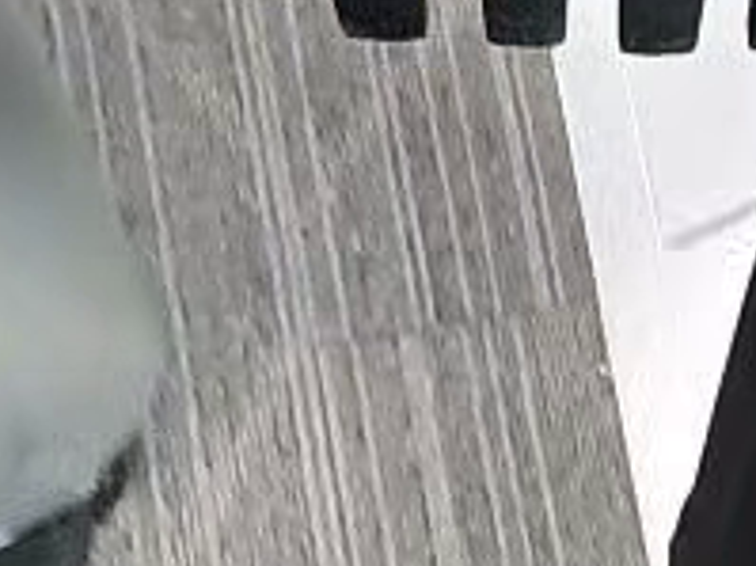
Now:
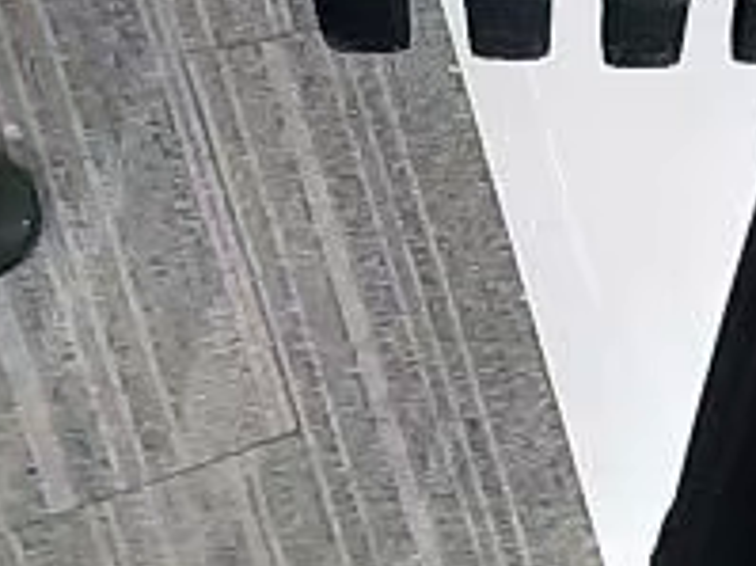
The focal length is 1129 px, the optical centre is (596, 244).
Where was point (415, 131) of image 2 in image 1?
[555, 437]
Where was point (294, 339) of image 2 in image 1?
out of view
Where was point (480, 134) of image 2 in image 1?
[626, 444]
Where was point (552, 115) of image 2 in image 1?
hidden
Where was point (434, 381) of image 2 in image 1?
out of view
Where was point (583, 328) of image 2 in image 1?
out of view
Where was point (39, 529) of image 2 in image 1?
out of view
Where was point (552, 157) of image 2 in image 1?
hidden
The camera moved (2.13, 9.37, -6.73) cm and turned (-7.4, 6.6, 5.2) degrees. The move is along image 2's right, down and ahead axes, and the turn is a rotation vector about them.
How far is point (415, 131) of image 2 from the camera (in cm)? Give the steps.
Same point in image 1: (555, 437)
Lens distortion: small
Without the rotation = (555, 437) rotated by (7.4, -6.6, -5.2) degrees = (436, 299)
Parallax in y = 299 − 131 = 168 px
Pixels from centre = 299 − 244 = 55 px
Depth = (focal length × move down − pixels from centre × move ahead) / parallax = (1129 × 9.37 − 55 × (-6.73)) / 168 = (10578.73 − (-370.15)) / 168 = 10948.88 / 168 = 65.2 cm
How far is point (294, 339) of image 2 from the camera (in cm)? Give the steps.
Same point in image 1: out of view, so can't triangulate
Estimated depth ≈ 60.8 cm
